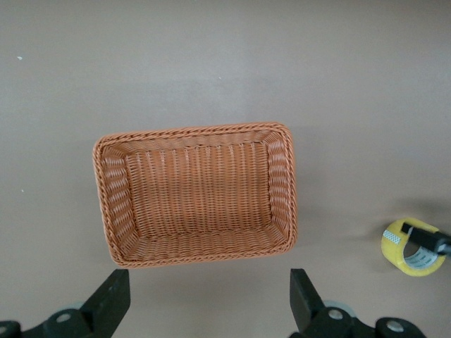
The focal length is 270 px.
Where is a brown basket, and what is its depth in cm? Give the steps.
Pixel: (194, 134)
Edge pixels: (100, 203), (295, 185)
Size in pixels = sqrt((295 - 100)^2 + (203 - 185)^2) = 196 px
Real size ≈ 34.2 cm
Distance from the camera = focal length * real size / size in pixels = 270 * 34.2 / 196 = 47.1 cm
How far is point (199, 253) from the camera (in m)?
0.501
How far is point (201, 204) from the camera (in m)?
0.540
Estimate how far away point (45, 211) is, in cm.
52.5
